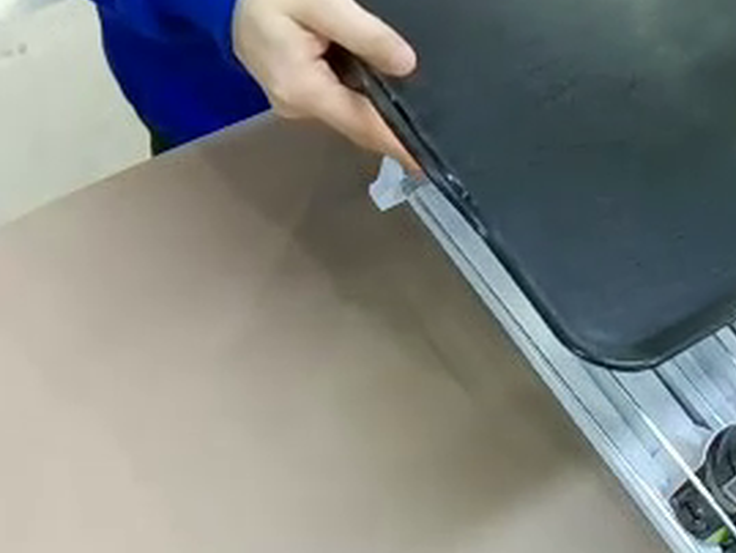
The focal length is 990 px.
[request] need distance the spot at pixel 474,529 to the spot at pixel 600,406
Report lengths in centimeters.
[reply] 11.5cm
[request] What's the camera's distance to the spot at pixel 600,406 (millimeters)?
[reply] 604mm
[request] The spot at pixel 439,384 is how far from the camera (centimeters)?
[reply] 60.4cm
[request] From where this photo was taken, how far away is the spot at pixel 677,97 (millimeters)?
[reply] 509mm
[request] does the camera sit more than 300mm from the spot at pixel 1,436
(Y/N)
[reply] Y
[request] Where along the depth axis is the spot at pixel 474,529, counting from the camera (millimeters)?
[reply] 561mm
